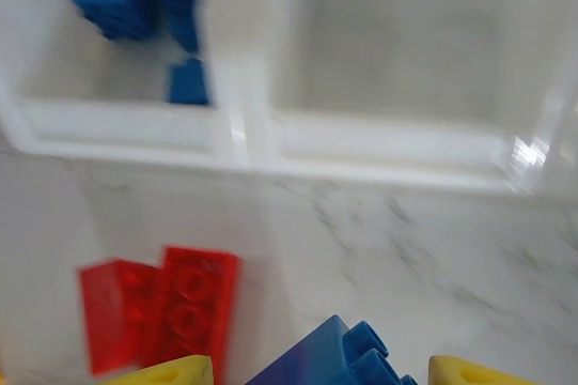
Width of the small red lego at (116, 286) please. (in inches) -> About 1.1 inches
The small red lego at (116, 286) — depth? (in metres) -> About 0.182 metres
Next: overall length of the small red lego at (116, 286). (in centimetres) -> About 4.6 centimetres
